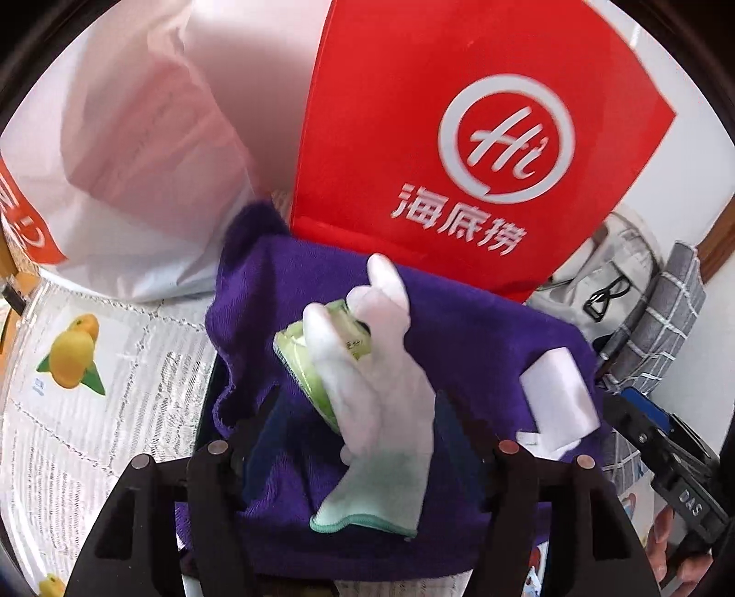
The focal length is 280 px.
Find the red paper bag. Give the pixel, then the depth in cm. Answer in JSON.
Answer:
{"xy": [459, 137], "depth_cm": 12.4}

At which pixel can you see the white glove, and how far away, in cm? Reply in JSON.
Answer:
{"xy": [381, 391], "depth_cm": 14.1}

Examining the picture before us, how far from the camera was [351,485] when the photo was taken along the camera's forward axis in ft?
0.414

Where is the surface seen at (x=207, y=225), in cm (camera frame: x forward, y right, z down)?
(15.2, -9.8, -5.9)

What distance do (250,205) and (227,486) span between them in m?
0.177

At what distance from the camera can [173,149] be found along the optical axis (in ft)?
0.319

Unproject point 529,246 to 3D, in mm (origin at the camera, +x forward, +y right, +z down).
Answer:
(183, 126, -55)

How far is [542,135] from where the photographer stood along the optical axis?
4.33 inches

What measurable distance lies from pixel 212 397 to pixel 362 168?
0.154 m

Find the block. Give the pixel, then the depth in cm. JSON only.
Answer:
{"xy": [558, 400], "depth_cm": 18.7}

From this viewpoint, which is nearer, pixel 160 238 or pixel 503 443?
pixel 503 443

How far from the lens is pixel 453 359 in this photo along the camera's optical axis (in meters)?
0.221

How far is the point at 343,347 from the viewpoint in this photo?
148 millimetres

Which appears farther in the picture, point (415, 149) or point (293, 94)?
point (293, 94)

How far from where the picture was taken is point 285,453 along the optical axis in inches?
5.83

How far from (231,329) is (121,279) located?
8.7 cm

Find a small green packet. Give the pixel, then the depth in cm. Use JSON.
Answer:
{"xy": [307, 363], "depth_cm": 16.0}

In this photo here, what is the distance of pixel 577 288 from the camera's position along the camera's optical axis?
0.235 meters

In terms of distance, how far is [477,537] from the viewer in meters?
0.146

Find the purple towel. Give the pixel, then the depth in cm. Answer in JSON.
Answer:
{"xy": [472, 348], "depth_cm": 23.1}

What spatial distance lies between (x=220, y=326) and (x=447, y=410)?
125 millimetres

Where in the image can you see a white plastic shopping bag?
[115, 160]

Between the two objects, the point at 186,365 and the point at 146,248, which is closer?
the point at 146,248
